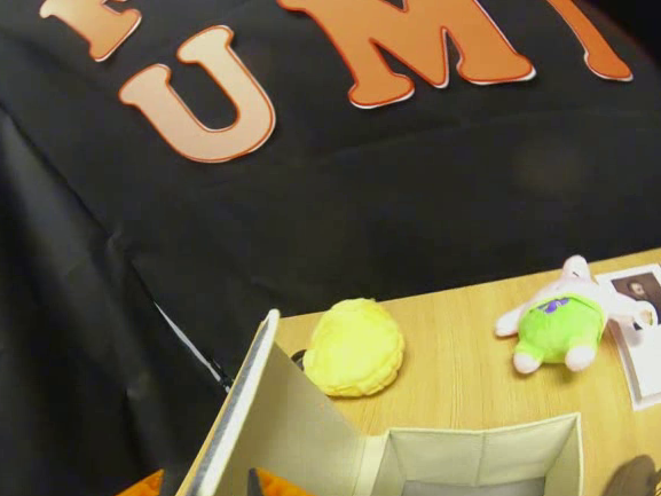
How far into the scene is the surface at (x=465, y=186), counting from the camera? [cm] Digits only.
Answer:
67.3
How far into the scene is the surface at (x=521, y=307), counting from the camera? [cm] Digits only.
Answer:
54.8
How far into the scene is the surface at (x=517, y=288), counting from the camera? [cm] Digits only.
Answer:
66.8
